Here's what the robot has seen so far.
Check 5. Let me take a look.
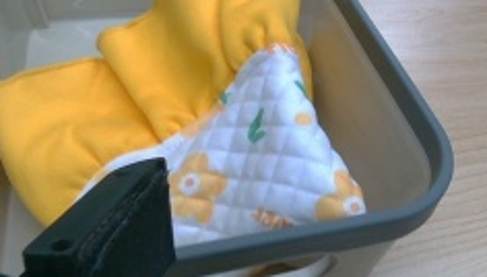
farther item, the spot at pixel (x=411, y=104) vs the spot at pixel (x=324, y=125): spot at pixel (x=324, y=125)
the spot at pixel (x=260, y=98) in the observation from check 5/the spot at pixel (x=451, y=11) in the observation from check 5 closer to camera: spot at pixel (x=260, y=98) in the observation from check 5
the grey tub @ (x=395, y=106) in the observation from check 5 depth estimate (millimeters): 193
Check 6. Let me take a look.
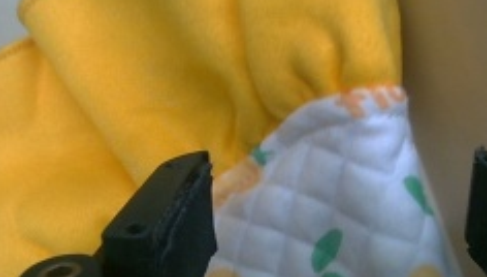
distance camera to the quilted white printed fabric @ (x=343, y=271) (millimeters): 95
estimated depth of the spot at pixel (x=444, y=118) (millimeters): 147
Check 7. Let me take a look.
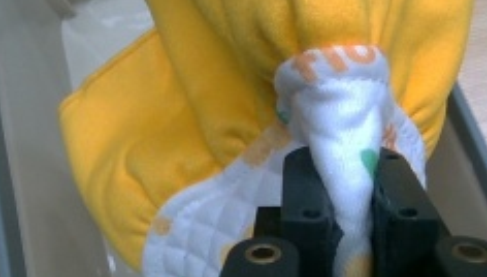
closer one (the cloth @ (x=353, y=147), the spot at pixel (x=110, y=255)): cloth @ (x=353, y=147)
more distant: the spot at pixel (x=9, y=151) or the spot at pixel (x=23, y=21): spot at pixel (x=23, y=21)
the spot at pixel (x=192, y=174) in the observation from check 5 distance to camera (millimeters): 195
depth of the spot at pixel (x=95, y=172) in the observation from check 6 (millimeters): 136
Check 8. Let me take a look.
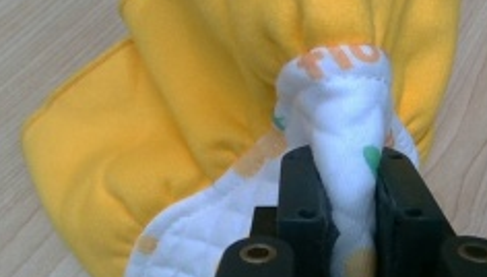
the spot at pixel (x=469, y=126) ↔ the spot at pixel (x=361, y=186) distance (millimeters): 133
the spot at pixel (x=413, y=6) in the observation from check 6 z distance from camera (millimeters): 151
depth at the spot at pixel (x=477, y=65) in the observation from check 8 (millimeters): 204
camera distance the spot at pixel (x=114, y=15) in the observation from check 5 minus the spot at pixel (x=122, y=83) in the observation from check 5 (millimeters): 113
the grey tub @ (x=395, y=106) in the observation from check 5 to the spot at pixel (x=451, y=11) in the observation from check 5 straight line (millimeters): 272
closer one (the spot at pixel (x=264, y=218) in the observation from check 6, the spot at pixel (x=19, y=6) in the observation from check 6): spot at pixel (x=264, y=218) in the observation from check 6
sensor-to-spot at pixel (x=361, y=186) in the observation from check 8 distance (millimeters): 88
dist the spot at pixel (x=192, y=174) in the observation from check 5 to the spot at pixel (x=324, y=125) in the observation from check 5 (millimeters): 106
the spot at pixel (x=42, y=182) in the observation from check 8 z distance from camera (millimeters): 187
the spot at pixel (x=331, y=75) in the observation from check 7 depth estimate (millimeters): 88
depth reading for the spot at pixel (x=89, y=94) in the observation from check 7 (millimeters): 200
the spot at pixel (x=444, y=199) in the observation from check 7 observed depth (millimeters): 201
